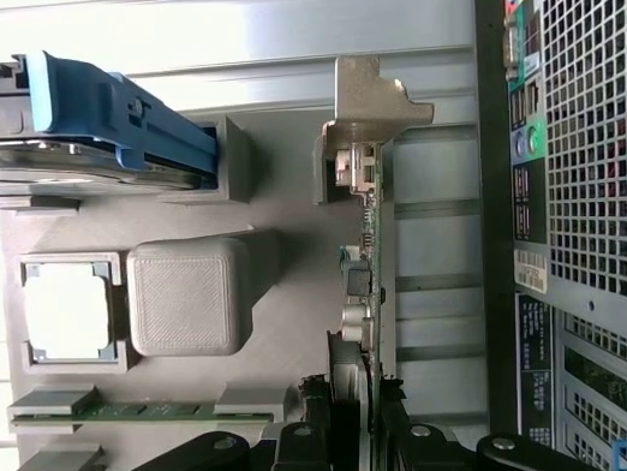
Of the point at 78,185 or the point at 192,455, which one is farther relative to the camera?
the point at 78,185

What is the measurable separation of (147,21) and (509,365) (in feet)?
0.874

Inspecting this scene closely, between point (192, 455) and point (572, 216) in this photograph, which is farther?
point (572, 216)

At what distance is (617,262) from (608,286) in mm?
11

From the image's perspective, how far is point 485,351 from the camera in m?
0.244

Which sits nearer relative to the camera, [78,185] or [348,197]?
[78,185]

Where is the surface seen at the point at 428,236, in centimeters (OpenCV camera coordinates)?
(6.2, 0.0, 25.5)

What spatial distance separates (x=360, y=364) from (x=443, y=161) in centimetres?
14.4

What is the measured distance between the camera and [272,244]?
23.8 centimetres

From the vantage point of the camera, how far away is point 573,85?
17.2cm

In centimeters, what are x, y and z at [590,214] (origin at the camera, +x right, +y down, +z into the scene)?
(9.7, -0.7, 16.3)

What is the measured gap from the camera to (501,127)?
0.763 feet

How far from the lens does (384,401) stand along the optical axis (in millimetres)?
138

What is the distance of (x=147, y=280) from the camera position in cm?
11.8

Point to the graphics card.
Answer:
[370, 256]

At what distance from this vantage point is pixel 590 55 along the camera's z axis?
0.159 metres

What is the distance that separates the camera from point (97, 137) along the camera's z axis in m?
0.111

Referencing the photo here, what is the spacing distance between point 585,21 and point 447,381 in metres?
0.184
